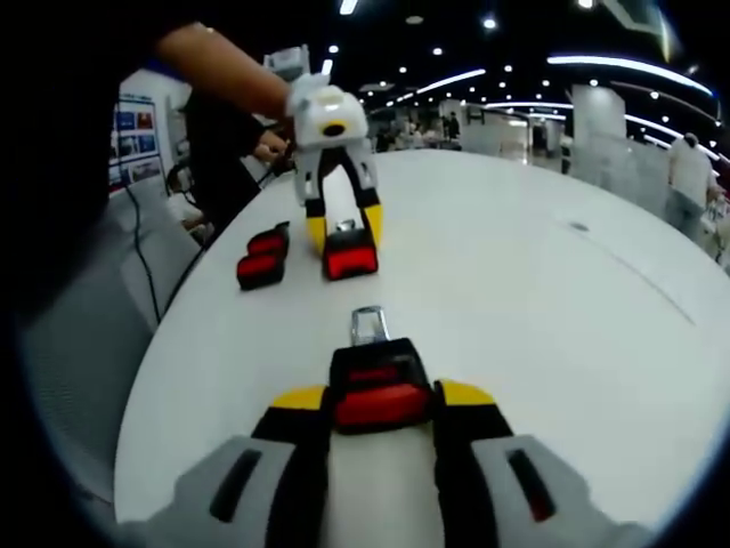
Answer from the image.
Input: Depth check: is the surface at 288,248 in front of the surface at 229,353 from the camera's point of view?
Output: no
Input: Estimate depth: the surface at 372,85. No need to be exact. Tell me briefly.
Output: The surface at 372,85 has a depth from the camera of 177 in.
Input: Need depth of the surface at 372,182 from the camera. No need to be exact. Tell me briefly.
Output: The range from the camera to the surface at 372,182 is 10 in.
